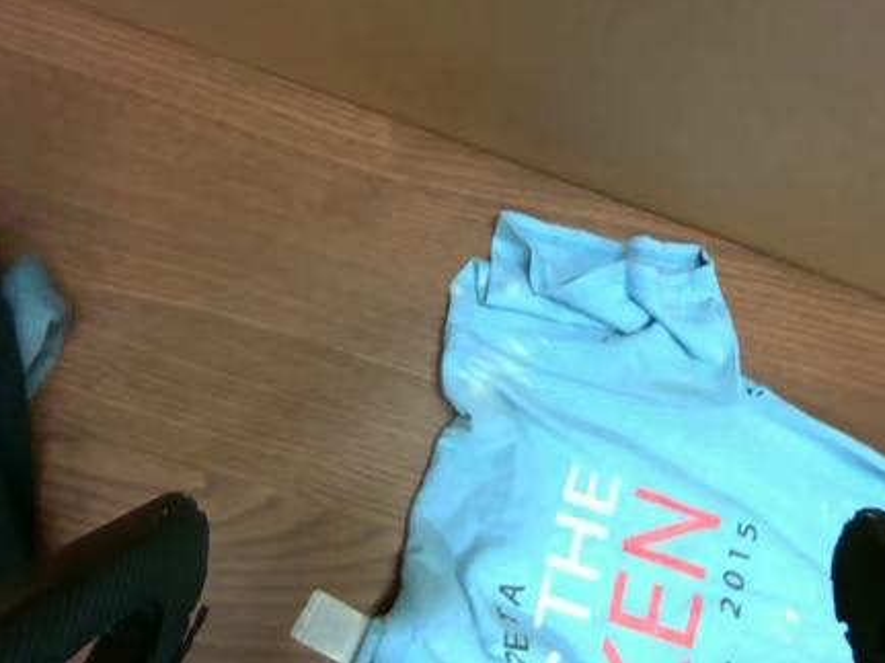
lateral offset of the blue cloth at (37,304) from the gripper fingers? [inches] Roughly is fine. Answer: 10 inches left
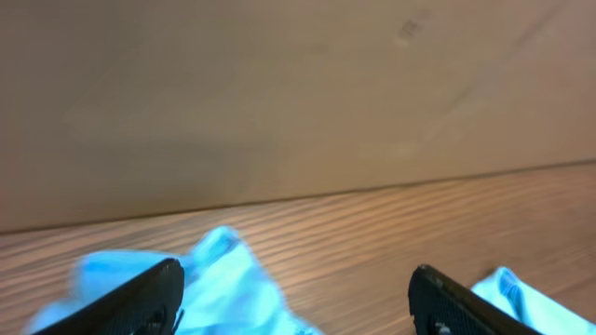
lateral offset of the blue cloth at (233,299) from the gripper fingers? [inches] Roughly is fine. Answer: 2 inches left
